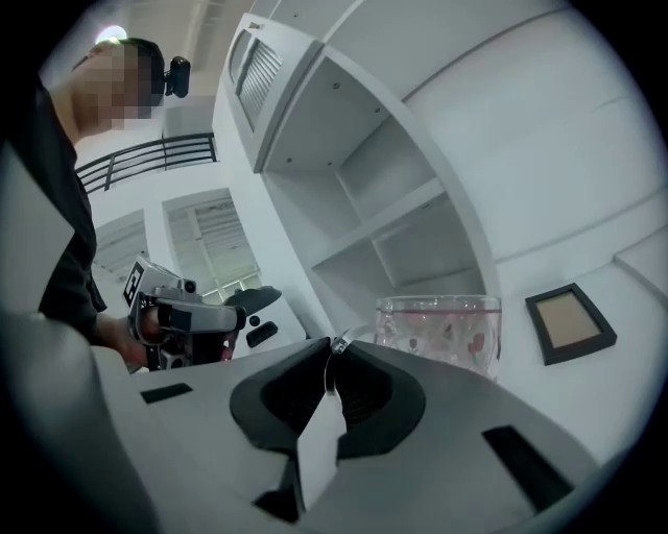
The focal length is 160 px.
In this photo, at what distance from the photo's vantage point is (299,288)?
0.955m

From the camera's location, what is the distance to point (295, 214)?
12.73 inches

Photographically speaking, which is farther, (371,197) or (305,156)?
(371,197)

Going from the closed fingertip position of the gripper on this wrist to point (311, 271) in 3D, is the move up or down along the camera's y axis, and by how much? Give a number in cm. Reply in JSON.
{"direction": "up", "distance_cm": 3.8}

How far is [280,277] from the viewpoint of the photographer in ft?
3.748

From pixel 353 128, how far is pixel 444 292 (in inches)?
17.68

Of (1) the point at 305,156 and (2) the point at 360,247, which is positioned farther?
(2) the point at 360,247

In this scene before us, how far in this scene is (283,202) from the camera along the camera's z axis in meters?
0.312

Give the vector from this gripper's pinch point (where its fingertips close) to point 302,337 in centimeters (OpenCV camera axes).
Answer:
(-17.9, 36.0, 72.6)

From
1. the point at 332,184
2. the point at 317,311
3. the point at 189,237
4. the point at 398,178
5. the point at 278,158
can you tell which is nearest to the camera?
the point at 278,158

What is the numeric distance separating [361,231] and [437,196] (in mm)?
98

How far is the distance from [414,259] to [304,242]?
0.289m

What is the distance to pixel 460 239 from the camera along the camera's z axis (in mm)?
297

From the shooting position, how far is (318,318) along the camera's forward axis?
91.7 centimetres

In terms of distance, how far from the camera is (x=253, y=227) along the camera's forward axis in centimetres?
125.9

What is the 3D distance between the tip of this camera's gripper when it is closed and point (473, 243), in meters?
0.146

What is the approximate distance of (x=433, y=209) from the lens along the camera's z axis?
0.320 metres

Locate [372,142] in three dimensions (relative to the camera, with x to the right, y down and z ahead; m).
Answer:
(0.097, -0.321, 0.349)

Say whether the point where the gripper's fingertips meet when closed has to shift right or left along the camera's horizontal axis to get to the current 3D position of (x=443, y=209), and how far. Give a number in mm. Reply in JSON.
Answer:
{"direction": "right", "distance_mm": 250}

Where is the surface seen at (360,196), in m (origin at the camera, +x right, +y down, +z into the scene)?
(0.075, -0.200, 0.442)

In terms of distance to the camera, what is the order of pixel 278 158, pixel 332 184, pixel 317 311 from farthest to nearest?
1. pixel 317 311
2. pixel 332 184
3. pixel 278 158

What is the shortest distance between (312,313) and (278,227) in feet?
1.832

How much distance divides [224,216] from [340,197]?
2550mm

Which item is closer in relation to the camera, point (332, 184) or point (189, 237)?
point (332, 184)

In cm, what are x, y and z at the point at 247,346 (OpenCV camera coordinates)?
(-40.9, 38.8, 63.6)

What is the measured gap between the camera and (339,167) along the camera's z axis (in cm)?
43.7

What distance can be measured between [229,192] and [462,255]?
7.148ft
